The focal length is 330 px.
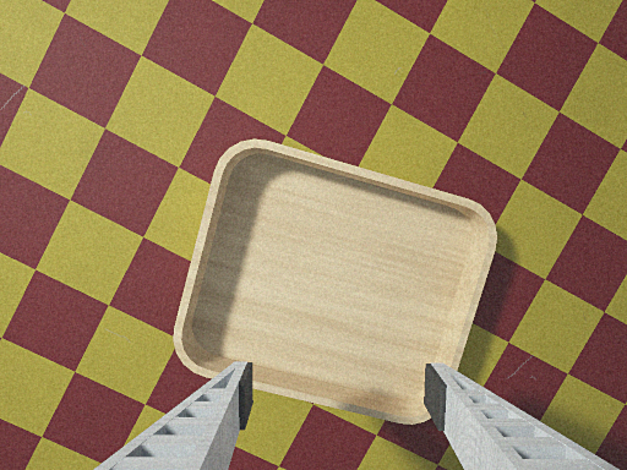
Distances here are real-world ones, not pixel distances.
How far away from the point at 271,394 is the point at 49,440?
0.117m

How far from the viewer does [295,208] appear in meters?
0.165

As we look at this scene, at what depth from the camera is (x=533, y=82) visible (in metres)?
0.169

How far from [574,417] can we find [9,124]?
332mm

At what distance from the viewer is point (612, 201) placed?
0.176 m

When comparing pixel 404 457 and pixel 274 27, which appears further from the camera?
pixel 404 457

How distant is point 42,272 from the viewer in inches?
6.49

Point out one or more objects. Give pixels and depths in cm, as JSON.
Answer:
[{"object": "tray", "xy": [331, 280], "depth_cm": 16.9}]

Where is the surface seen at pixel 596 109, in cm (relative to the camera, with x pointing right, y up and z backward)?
(14.7, 6.5, -17.2)

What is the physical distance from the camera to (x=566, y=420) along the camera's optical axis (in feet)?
0.606

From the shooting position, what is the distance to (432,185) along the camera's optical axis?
171 millimetres

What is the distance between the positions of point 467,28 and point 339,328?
0.164 metres

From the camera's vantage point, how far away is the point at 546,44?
0.168 m

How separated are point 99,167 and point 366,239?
0.448 ft

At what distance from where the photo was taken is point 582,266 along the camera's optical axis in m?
0.178

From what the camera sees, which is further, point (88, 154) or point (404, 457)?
point (404, 457)

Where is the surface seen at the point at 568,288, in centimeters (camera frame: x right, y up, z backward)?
(13.8, -2.9, -17.9)
